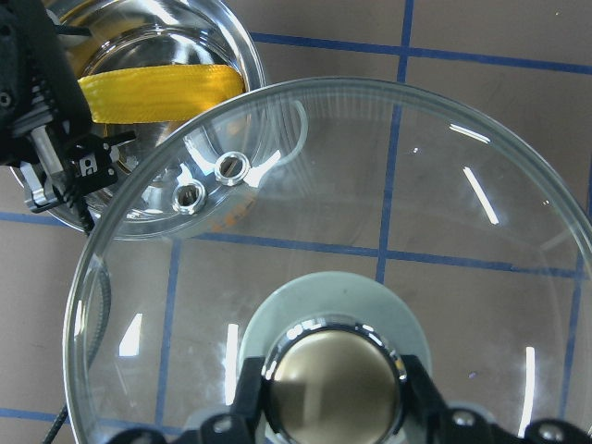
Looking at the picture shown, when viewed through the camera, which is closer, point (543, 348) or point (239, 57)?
point (239, 57)

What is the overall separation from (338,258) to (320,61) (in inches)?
9.06

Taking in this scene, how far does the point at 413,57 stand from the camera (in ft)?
1.64

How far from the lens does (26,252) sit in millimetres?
509

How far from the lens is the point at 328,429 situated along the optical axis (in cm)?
13.1

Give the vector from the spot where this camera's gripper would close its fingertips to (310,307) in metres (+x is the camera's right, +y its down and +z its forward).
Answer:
(-0.008, -0.027, 0.000)

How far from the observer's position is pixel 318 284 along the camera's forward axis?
16.2 cm

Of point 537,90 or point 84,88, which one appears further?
point 537,90

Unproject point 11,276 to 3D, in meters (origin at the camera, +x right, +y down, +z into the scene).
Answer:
(-0.348, 0.068, 0.510)

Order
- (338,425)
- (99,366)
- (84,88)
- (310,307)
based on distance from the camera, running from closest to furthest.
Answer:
(338,425) → (310,307) → (99,366) → (84,88)

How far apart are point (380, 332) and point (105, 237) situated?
5.56 inches

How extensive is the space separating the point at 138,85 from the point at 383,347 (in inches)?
13.33

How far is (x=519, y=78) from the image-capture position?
0.50 meters

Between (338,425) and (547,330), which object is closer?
(338,425)

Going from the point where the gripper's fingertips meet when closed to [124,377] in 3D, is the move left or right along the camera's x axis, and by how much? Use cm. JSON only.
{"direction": "left", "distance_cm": 10.4}

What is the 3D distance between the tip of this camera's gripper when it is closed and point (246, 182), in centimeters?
12.3

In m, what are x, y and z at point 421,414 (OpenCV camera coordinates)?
(0.034, 0.056, 0.123)

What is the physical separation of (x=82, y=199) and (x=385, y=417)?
0.24 m

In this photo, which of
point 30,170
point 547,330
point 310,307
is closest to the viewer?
point 310,307

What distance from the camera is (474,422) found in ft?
0.35

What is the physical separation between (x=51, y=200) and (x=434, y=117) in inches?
9.14

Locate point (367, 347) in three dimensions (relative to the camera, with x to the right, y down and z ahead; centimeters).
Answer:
(2.1, 4.0, 13.4)

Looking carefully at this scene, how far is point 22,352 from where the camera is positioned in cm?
51.2

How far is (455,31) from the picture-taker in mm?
497

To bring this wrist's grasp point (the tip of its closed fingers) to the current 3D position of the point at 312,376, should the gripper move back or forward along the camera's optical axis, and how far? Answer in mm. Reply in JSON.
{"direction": "back", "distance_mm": 26}

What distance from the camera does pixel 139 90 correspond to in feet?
1.25

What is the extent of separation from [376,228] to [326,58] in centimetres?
20.6
